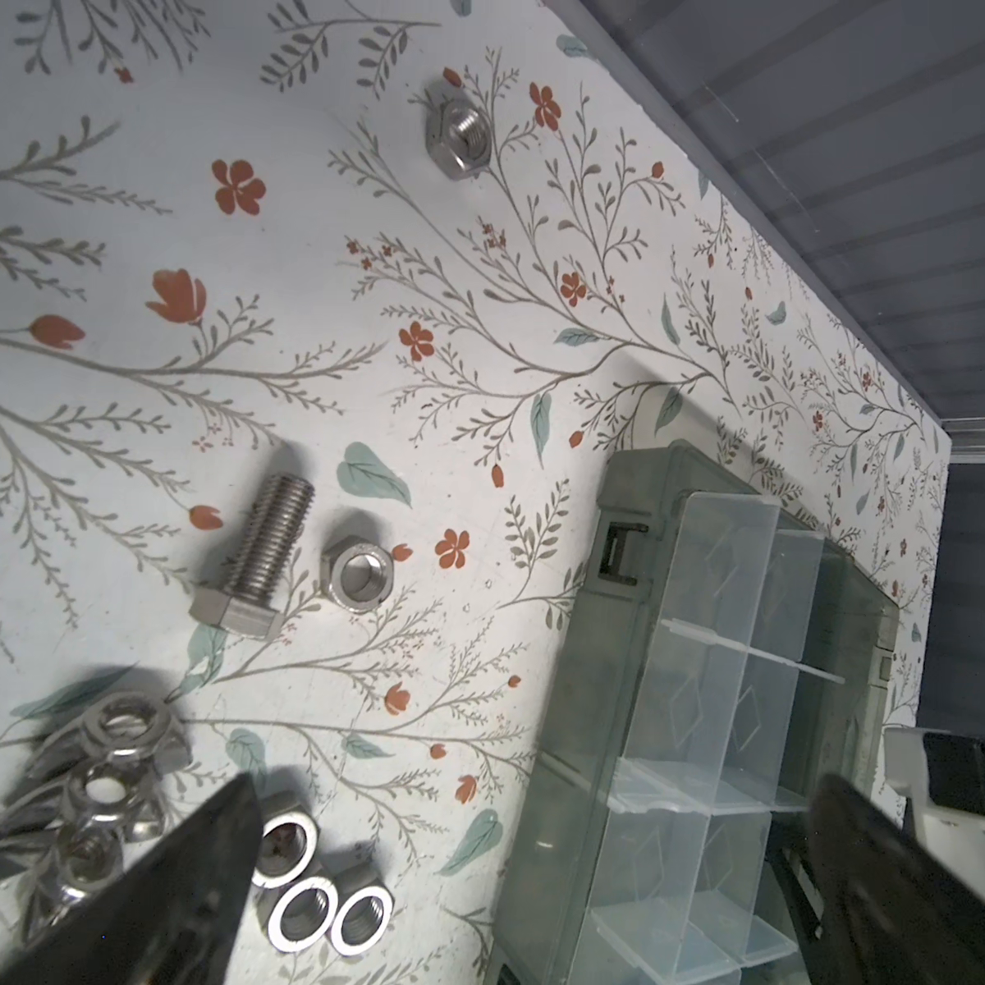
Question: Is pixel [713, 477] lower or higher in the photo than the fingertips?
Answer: Higher.

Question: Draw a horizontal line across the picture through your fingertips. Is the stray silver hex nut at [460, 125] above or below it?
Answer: Above.

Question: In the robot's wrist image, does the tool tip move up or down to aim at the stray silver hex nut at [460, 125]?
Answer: Up.

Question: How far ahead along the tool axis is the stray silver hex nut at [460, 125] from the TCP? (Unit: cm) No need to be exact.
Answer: 20 cm.

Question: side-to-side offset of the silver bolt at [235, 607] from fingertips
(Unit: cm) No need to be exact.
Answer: Left: 9 cm.

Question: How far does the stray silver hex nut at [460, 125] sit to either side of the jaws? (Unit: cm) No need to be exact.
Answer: Left: 3 cm.

